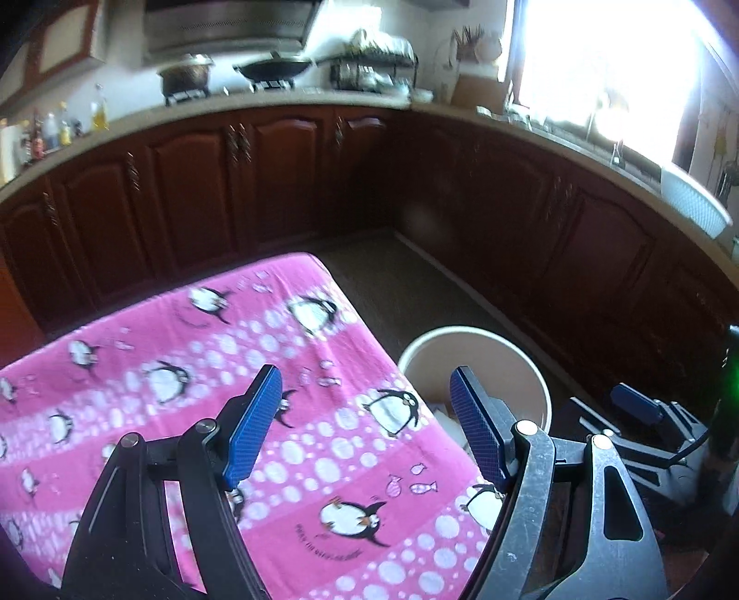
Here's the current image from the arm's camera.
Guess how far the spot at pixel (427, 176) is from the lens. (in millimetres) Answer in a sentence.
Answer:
In this image, the depth of the spot at pixel (427, 176) is roughly 1240 millimeters.
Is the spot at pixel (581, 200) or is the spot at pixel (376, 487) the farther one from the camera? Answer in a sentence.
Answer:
Between the spot at pixel (581, 200) and the spot at pixel (376, 487), the one lying at greater depth is the spot at pixel (581, 200).
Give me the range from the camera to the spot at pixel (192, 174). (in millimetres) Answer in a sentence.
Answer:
Along the camera's viewing axis, the spot at pixel (192, 174) is 842 millimeters out.
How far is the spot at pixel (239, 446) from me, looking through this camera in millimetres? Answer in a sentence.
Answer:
The photo places the spot at pixel (239, 446) at a depth of 72 millimeters.
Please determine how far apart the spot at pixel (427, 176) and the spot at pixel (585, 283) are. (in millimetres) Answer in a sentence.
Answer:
Between the spot at pixel (427, 176) and the spot at pixel (585, 283), the distance is 849 millimeters.
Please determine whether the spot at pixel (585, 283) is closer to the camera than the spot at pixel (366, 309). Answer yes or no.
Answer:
yes
